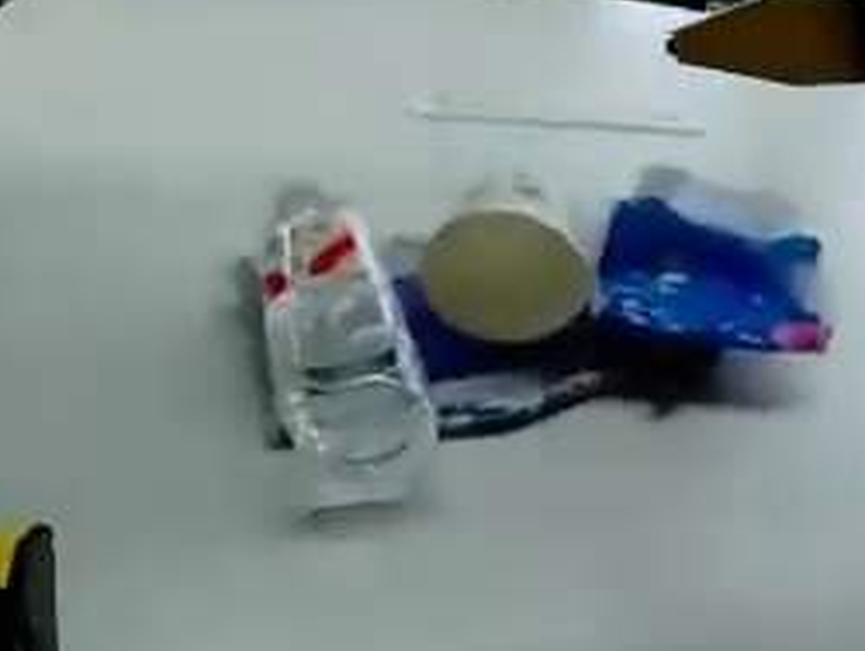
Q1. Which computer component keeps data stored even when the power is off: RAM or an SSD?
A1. An SSD

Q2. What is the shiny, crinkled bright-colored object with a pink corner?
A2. It looks like a plastic packet or wrapper.

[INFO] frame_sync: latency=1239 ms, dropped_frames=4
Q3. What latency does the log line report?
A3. The reported latency is 1239 ms.

Q4. I want the one farther from the camera, the thin white strip seen at <531, 112> or the paper cup seen at <506, 271>.
A4. thin white strip

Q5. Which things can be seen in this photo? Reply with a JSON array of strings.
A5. ["clear plastic package with red marks", "cup-like object with a round beige end", "bright blue packet", "dark blue packet", "thin white strip", "gripper fingers"]

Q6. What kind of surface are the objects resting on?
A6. A plain white surface

